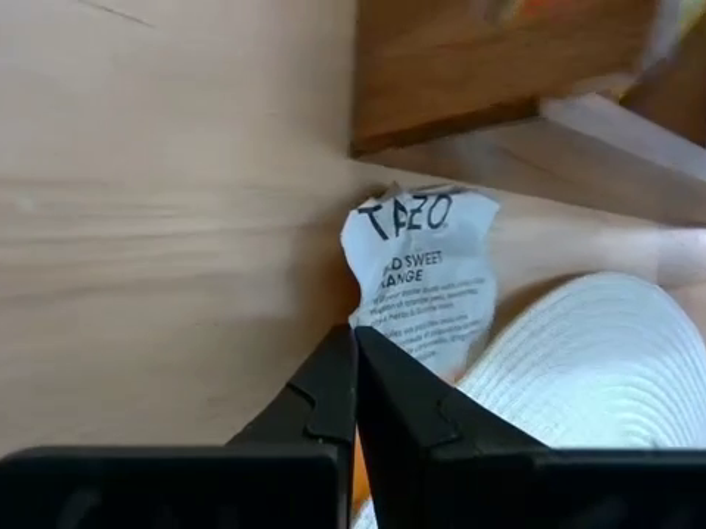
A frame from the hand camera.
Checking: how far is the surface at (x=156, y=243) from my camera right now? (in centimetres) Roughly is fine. 9 cm
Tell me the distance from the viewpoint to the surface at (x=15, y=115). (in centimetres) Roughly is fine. 7 cm
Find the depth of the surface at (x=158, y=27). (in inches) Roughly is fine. 3 in
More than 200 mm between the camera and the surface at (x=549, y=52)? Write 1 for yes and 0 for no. 0
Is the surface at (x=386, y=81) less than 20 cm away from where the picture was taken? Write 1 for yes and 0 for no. 1
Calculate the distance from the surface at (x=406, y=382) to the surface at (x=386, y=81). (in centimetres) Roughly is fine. 6 cm
